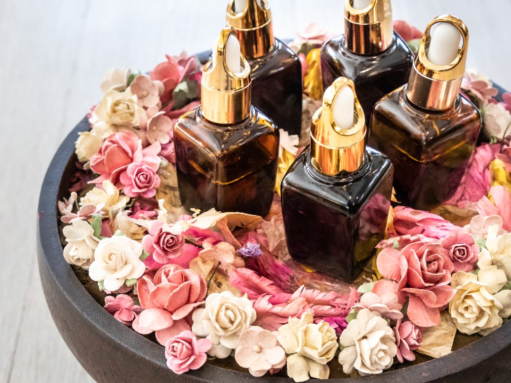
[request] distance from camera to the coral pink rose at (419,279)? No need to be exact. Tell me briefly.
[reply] Approximately 0.50 m.
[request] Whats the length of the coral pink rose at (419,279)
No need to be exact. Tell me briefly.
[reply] 0.03 m or so.
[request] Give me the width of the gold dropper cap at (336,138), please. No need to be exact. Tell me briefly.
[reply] It's about 0.02 m across.
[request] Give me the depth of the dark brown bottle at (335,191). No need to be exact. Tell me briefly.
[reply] I'd estimate 0.50 m.
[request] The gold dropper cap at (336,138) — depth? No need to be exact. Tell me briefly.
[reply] Somewhere near 0.49 m.
